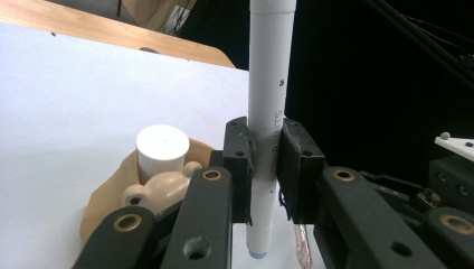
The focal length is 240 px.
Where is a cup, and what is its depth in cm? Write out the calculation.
Location: (162, 140)
Endpoints: (138, 155), (188, 150)
Size in the image = √((188 − 138)² + (155 − 150)²) = 50 px
True size ≈ 2.4 cm
Depth = focal length × true size / size in the image = 240 × 2.4 / 50 = 11.5 cm
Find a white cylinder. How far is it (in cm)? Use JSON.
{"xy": [272, 14], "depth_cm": 7.7}
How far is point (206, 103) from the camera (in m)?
0.37
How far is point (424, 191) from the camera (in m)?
0.21
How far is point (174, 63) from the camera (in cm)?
38.7
